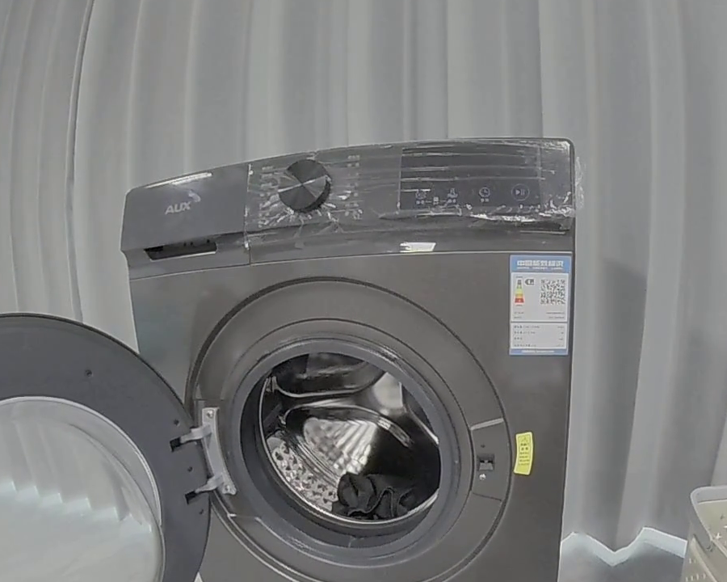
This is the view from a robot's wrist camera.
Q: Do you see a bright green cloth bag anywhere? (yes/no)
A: No
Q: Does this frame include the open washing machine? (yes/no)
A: Yes
